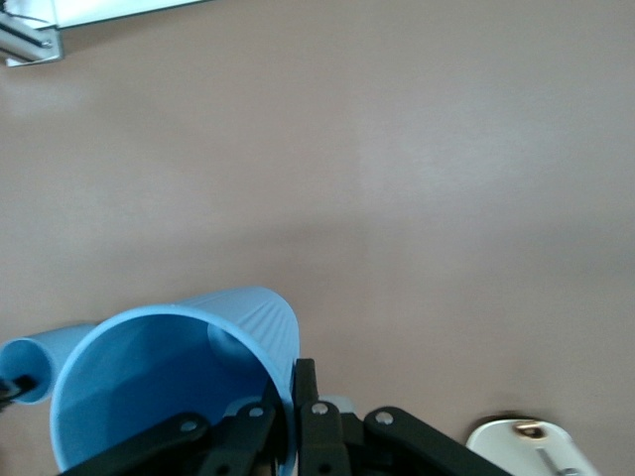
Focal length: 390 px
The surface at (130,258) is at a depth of 568 mm.
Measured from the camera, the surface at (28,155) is 567 mm away.
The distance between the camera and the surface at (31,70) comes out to 551 mm.
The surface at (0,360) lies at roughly 489 mm from the camera.
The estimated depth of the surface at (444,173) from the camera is 497 mm.
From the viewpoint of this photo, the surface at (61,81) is 547 mm away.
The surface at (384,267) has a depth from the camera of 522 mm.
